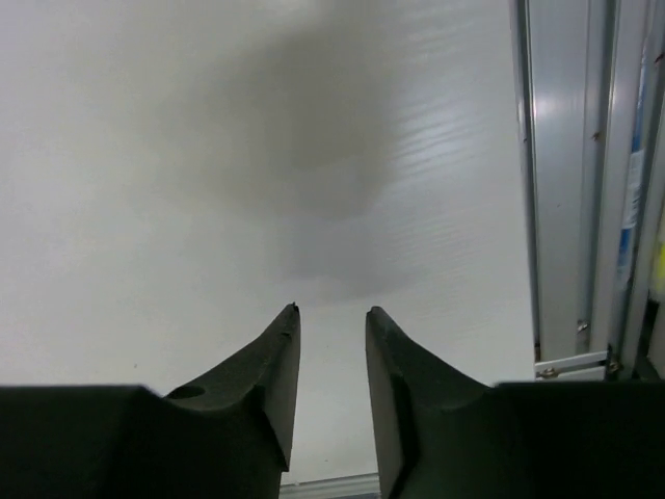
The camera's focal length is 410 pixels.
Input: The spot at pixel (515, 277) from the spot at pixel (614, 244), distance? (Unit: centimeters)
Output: They're about 5.4 cm apart.
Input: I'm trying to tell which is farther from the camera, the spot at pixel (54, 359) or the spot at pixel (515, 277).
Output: The spot at pixel (54, 359) lies farther out.
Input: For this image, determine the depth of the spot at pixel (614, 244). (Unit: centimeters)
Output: 19.7 cm or so.
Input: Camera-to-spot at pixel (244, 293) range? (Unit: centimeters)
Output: That's 20.1 cm.
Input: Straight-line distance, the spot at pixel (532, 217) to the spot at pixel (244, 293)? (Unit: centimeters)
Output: 13.9 cm or so.
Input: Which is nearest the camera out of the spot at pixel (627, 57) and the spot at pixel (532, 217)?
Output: The spot at pixel (627, 57), it seems.
